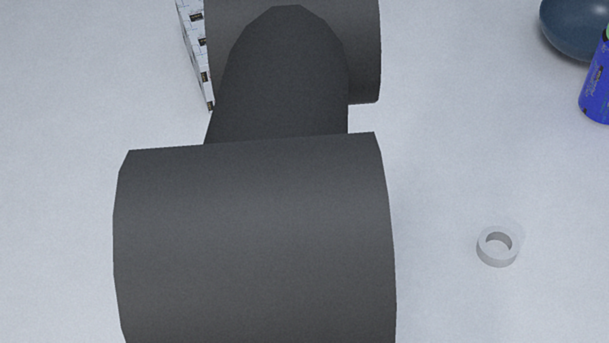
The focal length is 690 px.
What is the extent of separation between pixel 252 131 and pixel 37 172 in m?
0.735

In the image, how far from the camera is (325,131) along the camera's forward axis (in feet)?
1.186

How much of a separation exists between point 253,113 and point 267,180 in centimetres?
7.0

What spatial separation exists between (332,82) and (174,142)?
63.9cm

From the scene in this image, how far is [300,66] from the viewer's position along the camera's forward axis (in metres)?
0.394

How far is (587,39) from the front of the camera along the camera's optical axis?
1107 millimetres

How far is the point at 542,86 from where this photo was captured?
3.447 feet

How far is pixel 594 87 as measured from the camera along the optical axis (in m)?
0.962

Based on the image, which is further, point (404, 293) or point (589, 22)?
point (589, 22)

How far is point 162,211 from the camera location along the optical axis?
286 mm

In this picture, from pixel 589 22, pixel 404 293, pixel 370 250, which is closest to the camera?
pixel 370 250

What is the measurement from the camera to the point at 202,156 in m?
0.309

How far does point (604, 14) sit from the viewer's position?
44.38 inches

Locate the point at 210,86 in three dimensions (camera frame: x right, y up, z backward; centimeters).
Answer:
(-13.6, 12.3, -99.8)

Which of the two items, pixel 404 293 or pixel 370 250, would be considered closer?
pixel 370 250

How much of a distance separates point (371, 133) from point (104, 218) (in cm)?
68.4

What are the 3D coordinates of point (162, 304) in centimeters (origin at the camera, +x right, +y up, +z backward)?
(-5.8, -5.4, -28.4)

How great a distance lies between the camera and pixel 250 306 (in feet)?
0.934

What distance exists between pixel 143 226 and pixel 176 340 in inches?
2.01

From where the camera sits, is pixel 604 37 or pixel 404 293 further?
pixel 604 37

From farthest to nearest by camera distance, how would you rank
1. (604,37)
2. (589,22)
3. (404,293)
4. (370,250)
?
(589,22)
(604,37)
(404,293)
(370,250)

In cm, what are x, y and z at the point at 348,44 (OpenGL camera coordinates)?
(2.9, 8.3, -45.4)

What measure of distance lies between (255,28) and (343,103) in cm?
7.8
